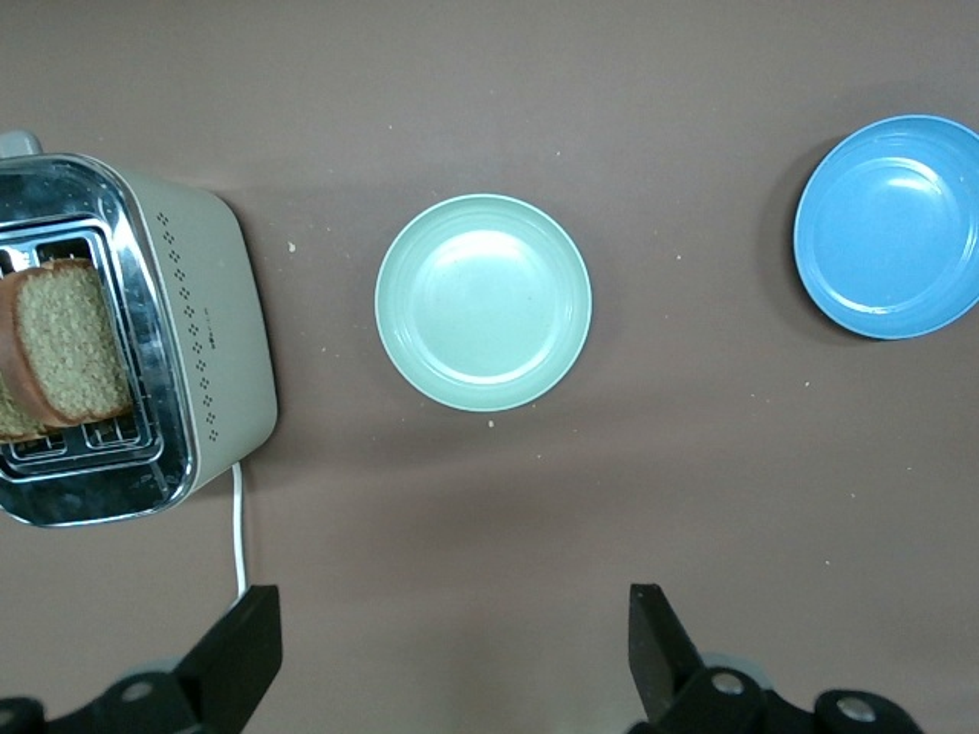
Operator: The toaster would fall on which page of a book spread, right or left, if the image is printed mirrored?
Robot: right
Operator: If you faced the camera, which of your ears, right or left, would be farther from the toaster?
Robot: left
